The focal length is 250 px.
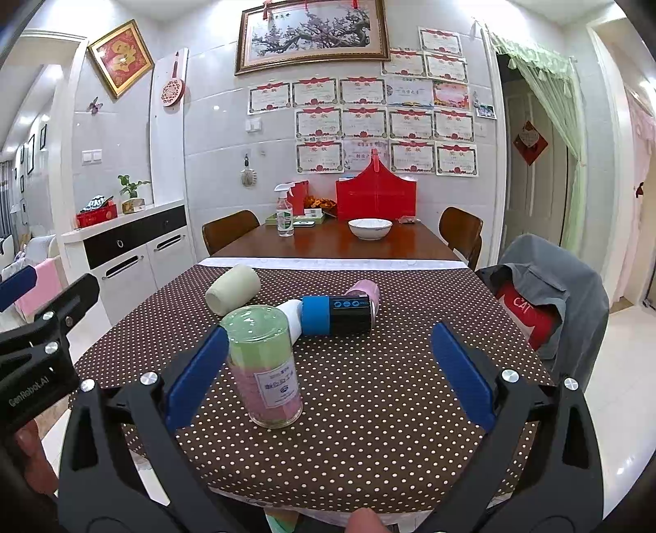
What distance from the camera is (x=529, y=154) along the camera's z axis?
1642 mm

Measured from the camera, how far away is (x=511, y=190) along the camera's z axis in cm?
200.5

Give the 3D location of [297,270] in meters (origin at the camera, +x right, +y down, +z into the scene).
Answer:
(-0.086, 0.046, 0.693)

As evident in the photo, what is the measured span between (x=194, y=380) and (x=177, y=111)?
1.979 m

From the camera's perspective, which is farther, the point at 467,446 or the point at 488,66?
the point at 488,66

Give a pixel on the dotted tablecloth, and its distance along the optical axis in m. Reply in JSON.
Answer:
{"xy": [369, 390], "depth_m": 0.295}

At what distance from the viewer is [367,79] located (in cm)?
122.8

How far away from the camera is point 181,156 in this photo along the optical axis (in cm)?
148.9

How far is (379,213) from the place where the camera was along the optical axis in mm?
1292

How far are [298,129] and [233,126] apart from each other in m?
0.448

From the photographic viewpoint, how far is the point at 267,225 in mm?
1268

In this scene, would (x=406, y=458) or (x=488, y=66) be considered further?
(x=488, y=66)

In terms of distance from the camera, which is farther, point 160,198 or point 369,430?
point 160,198

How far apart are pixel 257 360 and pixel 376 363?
0.205 metres

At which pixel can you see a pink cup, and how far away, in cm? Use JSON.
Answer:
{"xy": [365, 291], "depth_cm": 44.0}

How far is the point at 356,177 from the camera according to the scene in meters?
1.245

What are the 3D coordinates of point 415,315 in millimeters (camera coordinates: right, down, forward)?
(165, 118, 452)

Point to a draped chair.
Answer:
(550, 295)

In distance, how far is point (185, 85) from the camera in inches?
52.14

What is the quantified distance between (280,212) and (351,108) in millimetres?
807

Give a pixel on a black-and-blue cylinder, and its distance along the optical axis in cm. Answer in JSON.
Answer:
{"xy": [338, 315], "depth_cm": 38.2}

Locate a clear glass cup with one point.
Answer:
[265, 365]
